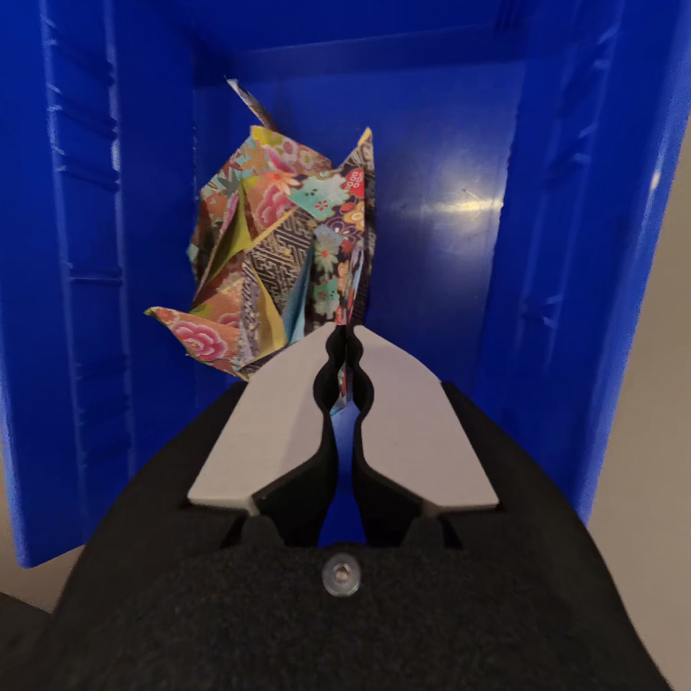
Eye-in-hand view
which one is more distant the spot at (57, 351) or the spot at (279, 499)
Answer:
the spot at (57, 351)
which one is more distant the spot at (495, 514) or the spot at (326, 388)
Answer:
the spot at (326, 388)
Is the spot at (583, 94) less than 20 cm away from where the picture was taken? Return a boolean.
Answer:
true
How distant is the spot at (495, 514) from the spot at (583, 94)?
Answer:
12.1 cm
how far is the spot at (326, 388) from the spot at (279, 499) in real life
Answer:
3.9 cm
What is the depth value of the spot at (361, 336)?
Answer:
11.6 cm
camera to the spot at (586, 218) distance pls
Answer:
8.9 cm
